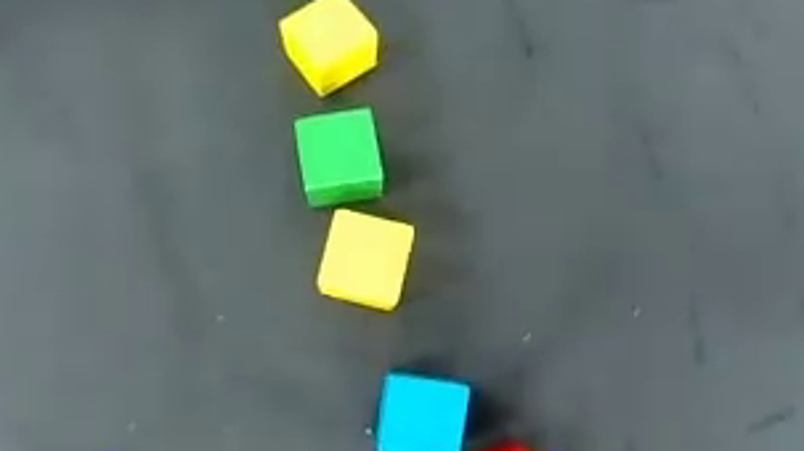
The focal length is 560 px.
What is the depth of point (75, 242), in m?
0.236
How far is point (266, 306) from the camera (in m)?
0.231
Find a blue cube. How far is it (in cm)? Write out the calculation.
Pixel: (425, 412)
Edge pixels: (381, 413), (465, 425)
Span in pixels = sqrt((465 - 381)^2 + (425 - 413)^2) = 85 px
Real span: about 3.1 cm
Depth = focal length * real span / span in pixels = 560 * 3.1 / 85 = 20.4 cm
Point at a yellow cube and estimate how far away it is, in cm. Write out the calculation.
Pixel: (367, 256)
Edge pixels: (324, 249), (406, 269)
Span in pixels = sqrt((406 - 324)^2 + (269 - 249)^2) = 84 px
Real span: about 3.0 cm
Depth = focal length * real span / span in pixels = 560 * 3.0 / 84 = 20.0 cm
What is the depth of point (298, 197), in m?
0.236
